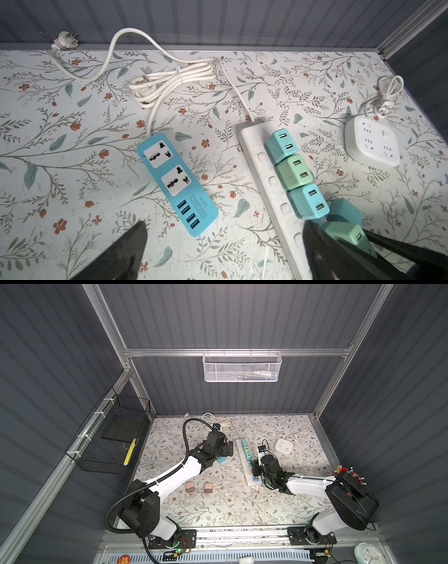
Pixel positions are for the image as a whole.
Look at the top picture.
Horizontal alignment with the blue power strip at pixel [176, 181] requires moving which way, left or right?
Left.

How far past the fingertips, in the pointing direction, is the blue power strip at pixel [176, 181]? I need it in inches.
~5.0 inches.

